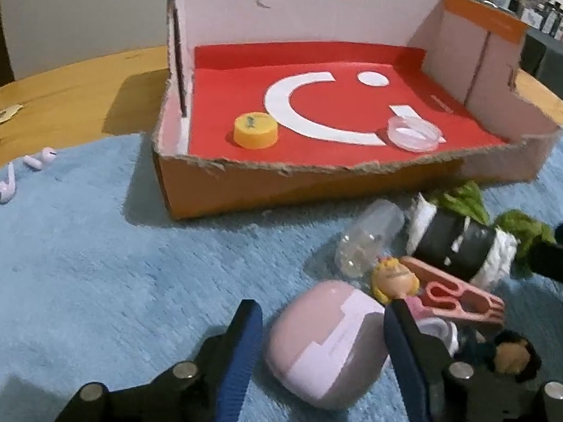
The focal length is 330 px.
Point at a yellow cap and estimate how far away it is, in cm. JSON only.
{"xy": [256, 130], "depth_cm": 20.8}
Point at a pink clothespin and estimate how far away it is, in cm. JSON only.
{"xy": [457, 297], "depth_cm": 14.9}
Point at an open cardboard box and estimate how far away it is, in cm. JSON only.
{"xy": [299, 184], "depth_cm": 16.1}
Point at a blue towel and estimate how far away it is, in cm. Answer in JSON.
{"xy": [78, 308], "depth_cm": 12.7}
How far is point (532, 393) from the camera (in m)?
0.07
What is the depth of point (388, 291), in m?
0.15
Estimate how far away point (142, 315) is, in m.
0.13
